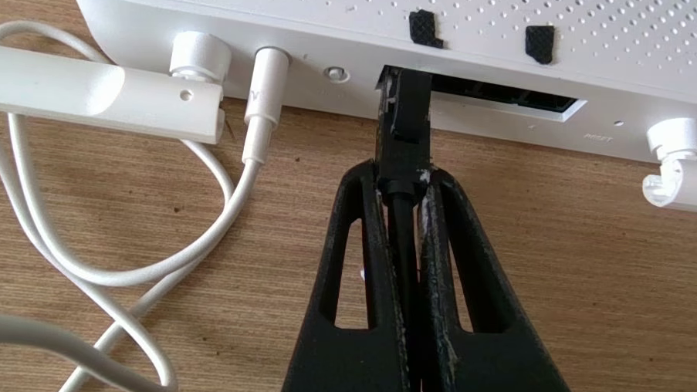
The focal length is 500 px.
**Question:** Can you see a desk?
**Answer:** yes

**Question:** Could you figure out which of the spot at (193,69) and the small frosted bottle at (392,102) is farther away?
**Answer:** no small frosted bottle visible

